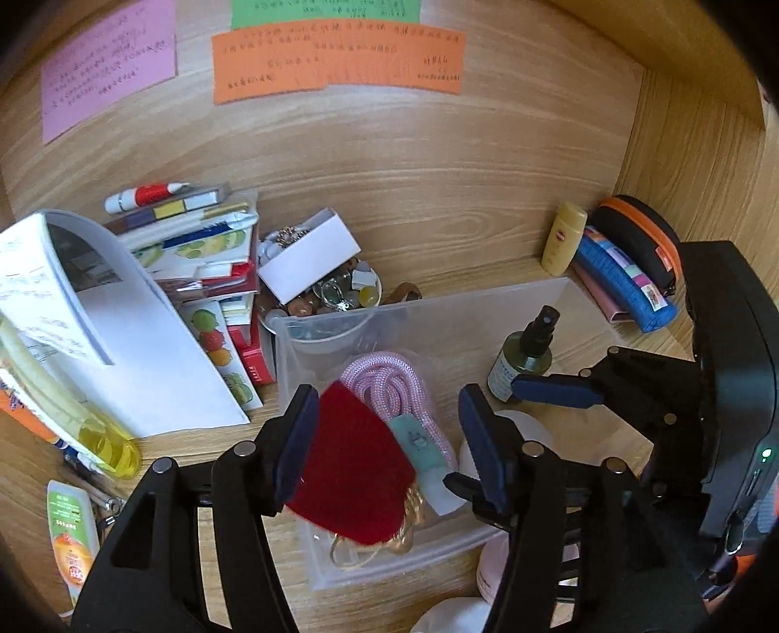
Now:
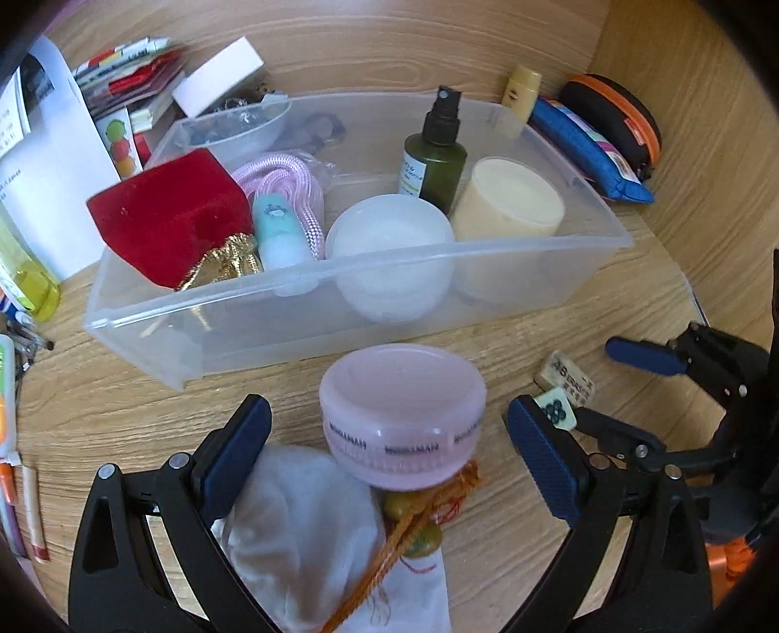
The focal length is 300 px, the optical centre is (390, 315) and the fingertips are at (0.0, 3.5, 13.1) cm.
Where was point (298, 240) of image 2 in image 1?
[445, 469]
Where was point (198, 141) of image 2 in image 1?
[302, 336]
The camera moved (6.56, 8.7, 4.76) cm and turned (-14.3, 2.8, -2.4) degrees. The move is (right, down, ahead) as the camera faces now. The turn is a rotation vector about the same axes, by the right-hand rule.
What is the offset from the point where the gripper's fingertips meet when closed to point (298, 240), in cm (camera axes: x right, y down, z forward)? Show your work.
In image 1: (445, 469)
Lens distortion: too large to triangulate
Depth: about 13.4 cm
Right of the camera: about -4.3 cm
Down from the camera: about -3.5 cm
Offset = (right, down, depth) - fingertips = (-4.3, -3.5, 13.4) - (0.0, 3.5, 13.1) = (-4.3, -7.0, 0.3) cm
Between the fingers? no
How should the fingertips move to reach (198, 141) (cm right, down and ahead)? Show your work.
In image 1: (302, 336)
Lens distortion: too large to triangulate
Depth: about 15.7 cm
Right of the camera: about -14.0 cm
Down from the camera: about -12.7 cm
Offset = (right, down, depth) - fingertips = (-14.0, -12.7, 15.7) - (0.0, 3.5, 13.1) = (-14.0, -16.2, 2.6) cm
Between the fingers? no
